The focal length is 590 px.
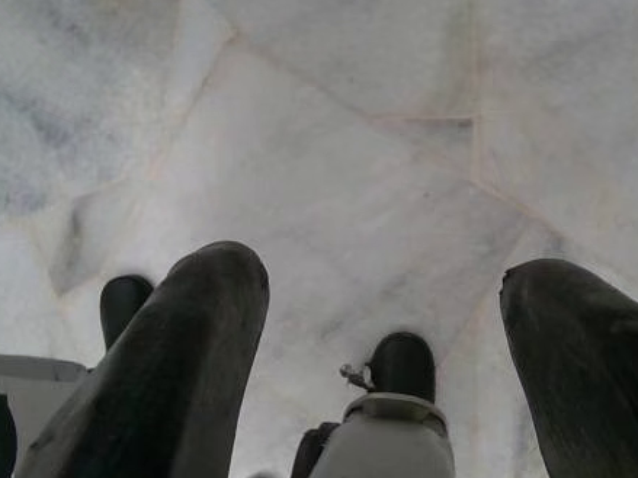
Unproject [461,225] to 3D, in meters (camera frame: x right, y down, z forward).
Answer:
(0.155, -0.014, 0.632)

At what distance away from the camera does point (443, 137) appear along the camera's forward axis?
63.1 cm

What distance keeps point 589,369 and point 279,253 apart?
599mm

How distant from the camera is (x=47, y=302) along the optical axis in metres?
0.703

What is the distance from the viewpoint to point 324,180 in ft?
2.136

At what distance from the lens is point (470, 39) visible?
0.623m

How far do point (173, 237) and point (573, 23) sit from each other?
0.495 m

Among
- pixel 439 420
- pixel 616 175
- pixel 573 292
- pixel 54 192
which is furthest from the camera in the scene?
pixel 54 192

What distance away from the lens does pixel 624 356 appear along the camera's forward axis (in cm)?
6.4

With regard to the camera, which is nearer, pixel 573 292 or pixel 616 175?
pixel 573 292

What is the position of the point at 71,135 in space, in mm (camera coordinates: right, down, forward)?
(-282, -118, 689)

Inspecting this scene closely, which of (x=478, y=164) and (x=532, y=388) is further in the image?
(x=478, y=164)

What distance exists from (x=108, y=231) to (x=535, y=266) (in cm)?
65.2

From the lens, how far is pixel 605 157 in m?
0.610

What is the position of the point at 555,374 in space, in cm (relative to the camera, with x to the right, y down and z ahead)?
(3.2, 1.9, 7.9)

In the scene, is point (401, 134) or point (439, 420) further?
point (401, 134)

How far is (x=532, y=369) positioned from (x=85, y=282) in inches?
26.72

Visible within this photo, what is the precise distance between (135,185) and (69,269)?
12.7cm

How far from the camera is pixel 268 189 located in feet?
2.166

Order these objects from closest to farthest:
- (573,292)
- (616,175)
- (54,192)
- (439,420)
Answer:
1. (573,292)
2. (439,420)
3. (616,175)
4. (54,192)

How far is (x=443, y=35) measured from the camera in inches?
24.66

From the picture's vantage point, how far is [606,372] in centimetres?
6.4

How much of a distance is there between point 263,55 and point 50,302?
378mm
